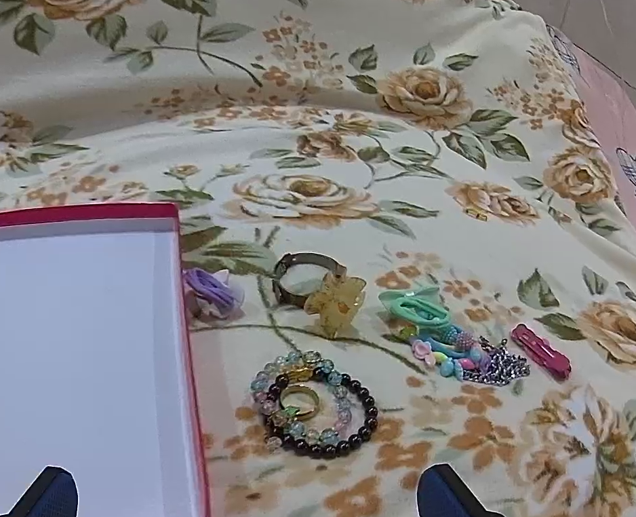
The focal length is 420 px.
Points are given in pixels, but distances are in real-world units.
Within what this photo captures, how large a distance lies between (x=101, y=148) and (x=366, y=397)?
445 mm

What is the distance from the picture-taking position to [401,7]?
0.669 m

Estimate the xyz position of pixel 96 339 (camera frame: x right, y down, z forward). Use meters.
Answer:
(-0.142, 0.048, 0.239)

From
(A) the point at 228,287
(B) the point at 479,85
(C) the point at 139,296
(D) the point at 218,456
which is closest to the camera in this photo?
(D) the point at 218,456

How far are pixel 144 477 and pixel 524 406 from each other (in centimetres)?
23.8

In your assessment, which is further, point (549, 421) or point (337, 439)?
point (549, 421)

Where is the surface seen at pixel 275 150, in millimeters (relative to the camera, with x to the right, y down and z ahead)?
(-50, -140, 528)

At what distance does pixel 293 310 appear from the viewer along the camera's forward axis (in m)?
0.297

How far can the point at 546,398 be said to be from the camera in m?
0.251

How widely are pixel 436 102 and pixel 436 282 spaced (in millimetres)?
476

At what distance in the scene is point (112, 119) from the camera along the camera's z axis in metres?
0.507

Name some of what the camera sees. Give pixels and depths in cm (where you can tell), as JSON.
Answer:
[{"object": "floral blanket", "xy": [243, 90], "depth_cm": 58.5}, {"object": "purple hair tie", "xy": [212, 294]}, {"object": "gold ring", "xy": [314, 409]}, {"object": "watch", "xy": [293, 275], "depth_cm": 32.9}, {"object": "pink clip", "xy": [541, 351], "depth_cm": 29.1}, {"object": "metal chain", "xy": [504, 368]}]

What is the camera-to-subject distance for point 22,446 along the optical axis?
6.43 inches

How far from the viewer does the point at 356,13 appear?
637 millimetres

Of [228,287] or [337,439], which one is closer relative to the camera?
[337,439]

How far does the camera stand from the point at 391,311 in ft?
0.962

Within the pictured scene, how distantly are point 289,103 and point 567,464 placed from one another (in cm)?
59.3

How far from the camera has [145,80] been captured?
0.505 m
